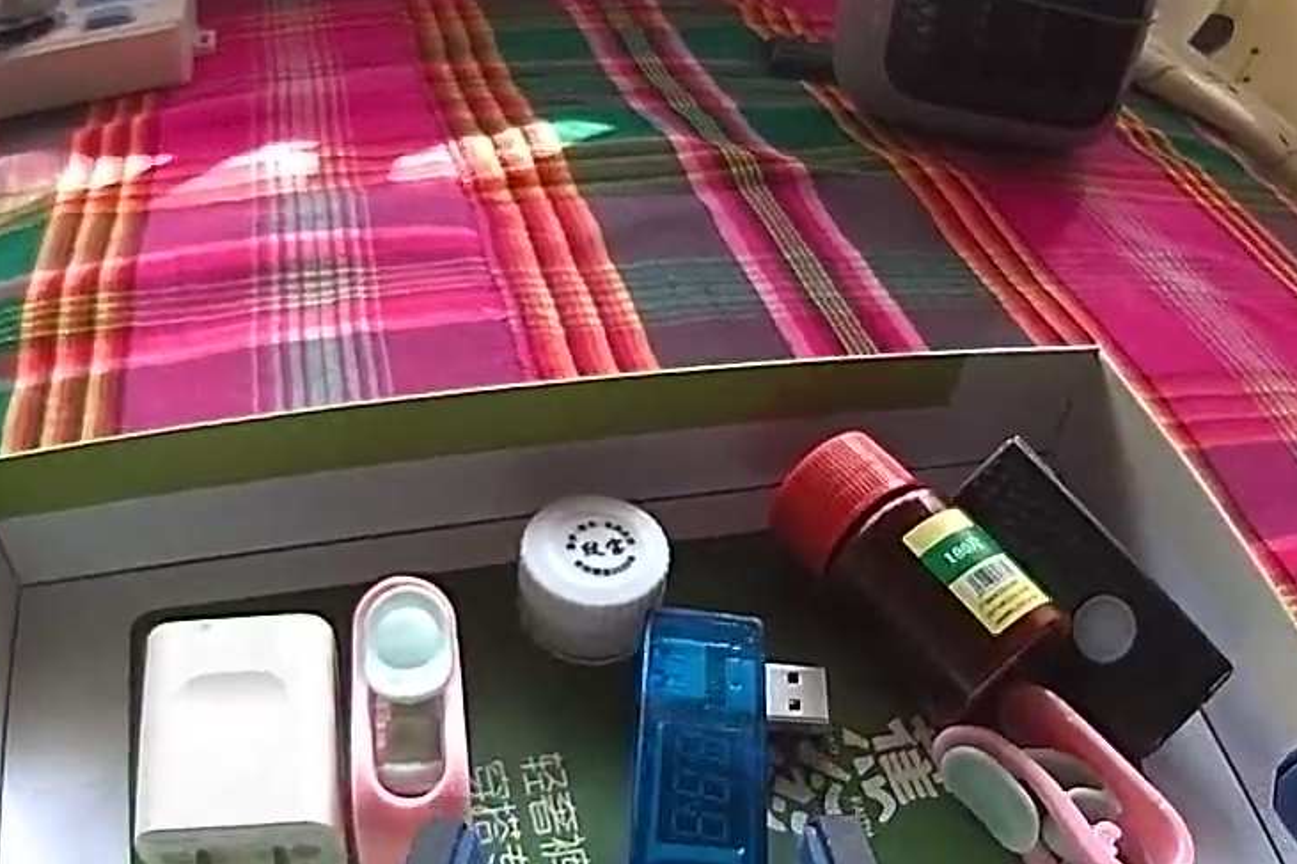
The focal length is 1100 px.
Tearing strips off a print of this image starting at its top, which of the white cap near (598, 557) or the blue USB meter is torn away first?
The white cap
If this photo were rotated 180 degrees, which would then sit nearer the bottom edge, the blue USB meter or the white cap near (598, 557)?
The white cap
